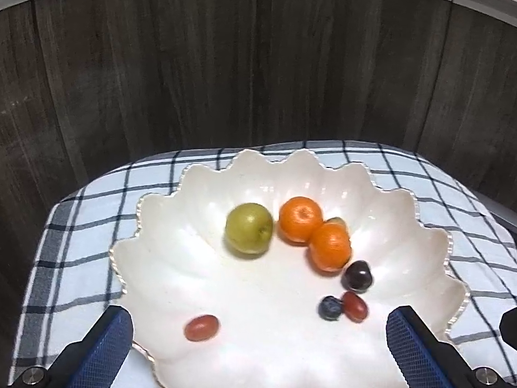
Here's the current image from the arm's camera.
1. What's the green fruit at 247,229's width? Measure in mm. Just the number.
45
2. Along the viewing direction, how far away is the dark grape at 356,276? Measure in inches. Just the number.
11.0
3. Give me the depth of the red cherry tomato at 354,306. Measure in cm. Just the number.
26.0
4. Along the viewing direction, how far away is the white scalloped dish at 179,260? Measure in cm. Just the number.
29.3
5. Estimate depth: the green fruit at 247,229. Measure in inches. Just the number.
11.6
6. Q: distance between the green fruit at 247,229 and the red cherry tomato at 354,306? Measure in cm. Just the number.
11.7
